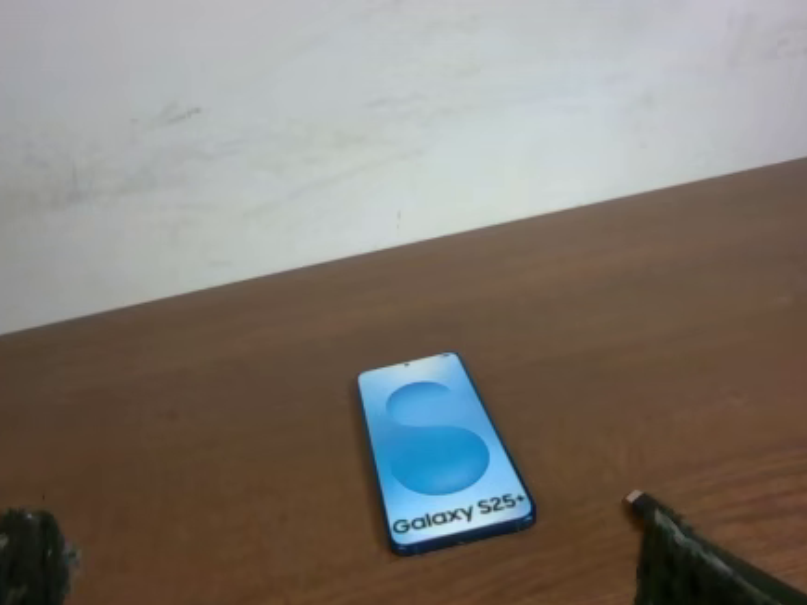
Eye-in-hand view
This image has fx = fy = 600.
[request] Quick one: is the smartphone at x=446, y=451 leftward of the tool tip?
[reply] nope
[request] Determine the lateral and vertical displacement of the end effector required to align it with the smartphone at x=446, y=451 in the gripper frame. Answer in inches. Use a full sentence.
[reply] It's 1.9 in right and 5.5 in down in the gripper's frame.
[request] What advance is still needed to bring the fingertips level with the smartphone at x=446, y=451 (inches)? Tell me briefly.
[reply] Around 8.2 in forward.
